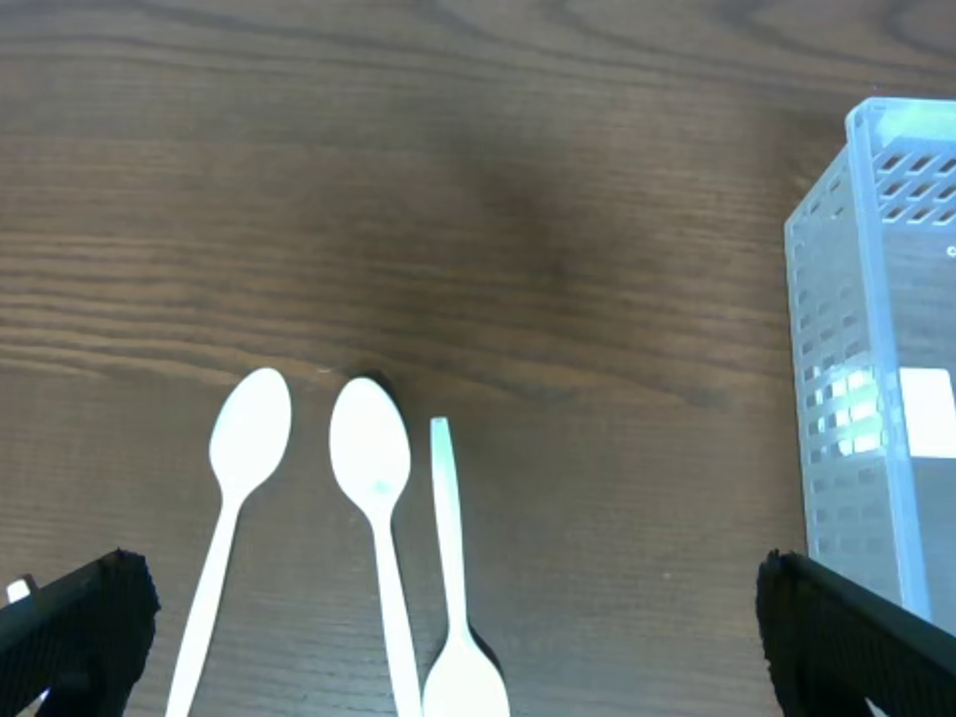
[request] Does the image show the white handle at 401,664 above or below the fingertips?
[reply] below
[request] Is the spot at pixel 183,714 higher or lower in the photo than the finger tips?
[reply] lower
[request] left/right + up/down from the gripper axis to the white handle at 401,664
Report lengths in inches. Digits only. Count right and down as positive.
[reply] [-0.8, +7.1]
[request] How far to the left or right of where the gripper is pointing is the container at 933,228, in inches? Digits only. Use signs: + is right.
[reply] +10.3
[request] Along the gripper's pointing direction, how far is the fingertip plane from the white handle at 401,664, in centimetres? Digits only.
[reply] 13.2
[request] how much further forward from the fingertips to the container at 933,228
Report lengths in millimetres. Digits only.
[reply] 271
